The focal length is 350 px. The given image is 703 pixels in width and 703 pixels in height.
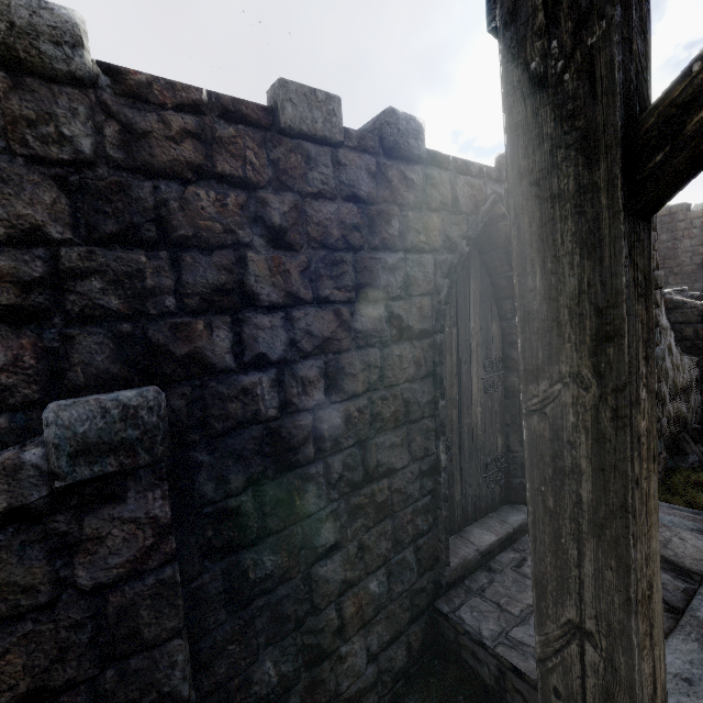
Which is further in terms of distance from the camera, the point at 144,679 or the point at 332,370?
the point at 332,370

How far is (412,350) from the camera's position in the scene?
3.44 metres

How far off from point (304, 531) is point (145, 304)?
2.01 metres

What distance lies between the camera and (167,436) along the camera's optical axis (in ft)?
6.16

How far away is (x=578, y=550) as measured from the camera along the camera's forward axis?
3.41 feet

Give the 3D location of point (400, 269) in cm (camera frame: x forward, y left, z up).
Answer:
(328, -46, 76)

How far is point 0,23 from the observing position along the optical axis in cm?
165

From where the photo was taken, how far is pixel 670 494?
687 centimetres

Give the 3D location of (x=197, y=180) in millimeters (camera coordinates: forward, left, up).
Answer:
(2227, 978, 1082)

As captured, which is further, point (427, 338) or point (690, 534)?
point (690, 534)

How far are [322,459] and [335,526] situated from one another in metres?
0.61

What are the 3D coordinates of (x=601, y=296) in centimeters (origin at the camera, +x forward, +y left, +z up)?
(91, -65, 14)

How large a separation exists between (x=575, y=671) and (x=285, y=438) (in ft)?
6.55

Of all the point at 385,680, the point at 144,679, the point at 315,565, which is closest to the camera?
the point at 144,679

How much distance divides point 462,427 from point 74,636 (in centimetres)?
393

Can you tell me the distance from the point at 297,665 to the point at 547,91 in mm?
3732

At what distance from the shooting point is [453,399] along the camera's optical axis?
4355 mm

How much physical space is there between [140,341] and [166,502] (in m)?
0.92

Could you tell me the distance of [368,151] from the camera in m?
2.98

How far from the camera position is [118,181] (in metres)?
1.97

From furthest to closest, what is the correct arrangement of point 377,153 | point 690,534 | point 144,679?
point 690,534 → point 377,153 → point 144,679

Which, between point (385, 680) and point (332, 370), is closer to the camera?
point (332, 370)

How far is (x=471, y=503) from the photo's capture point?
183 inches
